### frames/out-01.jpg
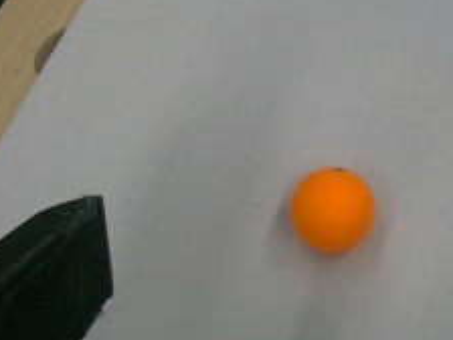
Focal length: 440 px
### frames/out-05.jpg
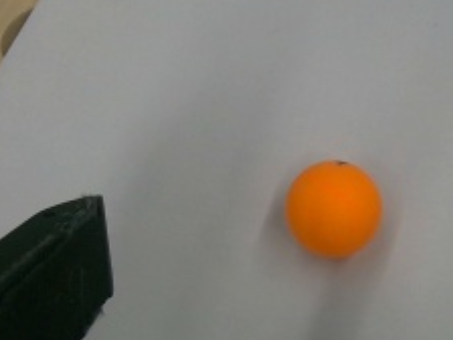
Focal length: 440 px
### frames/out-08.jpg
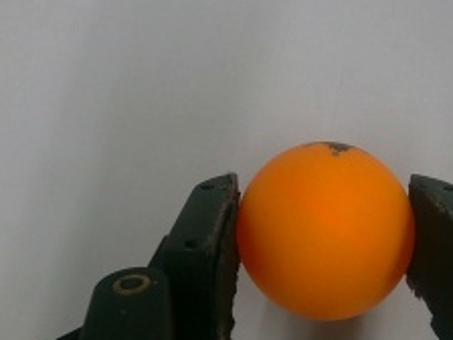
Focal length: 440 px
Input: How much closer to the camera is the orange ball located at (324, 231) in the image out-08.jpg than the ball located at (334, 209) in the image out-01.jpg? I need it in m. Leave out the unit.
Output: 0.122
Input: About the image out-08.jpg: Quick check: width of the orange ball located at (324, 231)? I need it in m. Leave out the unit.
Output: 0.034
